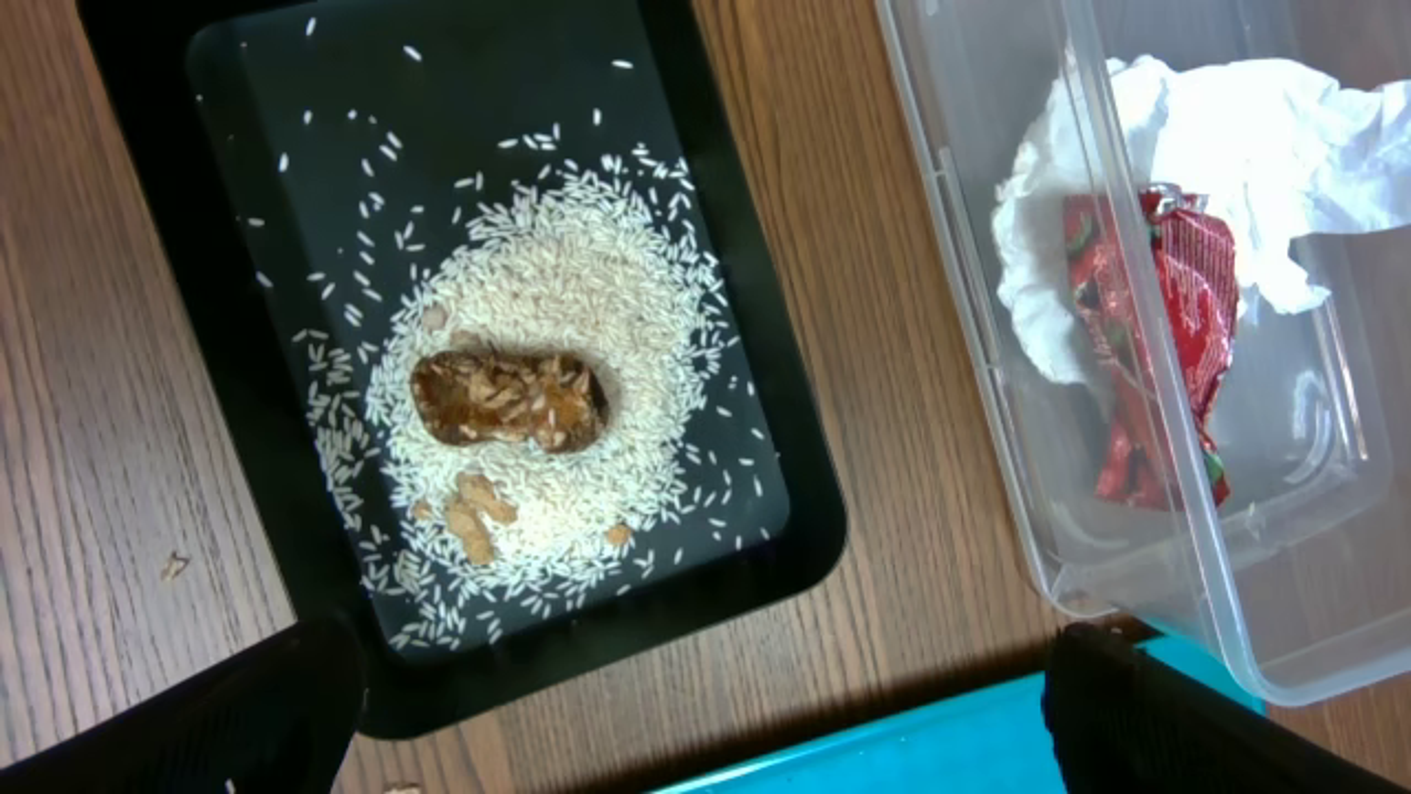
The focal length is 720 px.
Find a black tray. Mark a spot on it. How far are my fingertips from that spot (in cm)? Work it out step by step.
Where the fingertips would meet: pixel (699, 653), depth ≈ 9.5 cm
Black tray: pixel (168, 45), depth ≈ 24.9 cm
Forward = object depth − fingertip depth = 24.9 − 9.5 = 15.4 cm
Right of the fingertips ≈ -18.8 cm
Down from the fingertips ≈ -15.8 cm
Total distance = √(forward² + right² + down²) = √(15.4² + (-18.8)² + (-15.8)²) = 29.0 cm
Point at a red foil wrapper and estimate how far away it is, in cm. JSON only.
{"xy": [1193, 241], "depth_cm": 26.0}
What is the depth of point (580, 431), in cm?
26.6
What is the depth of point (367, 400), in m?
0.266
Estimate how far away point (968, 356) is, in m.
0.312
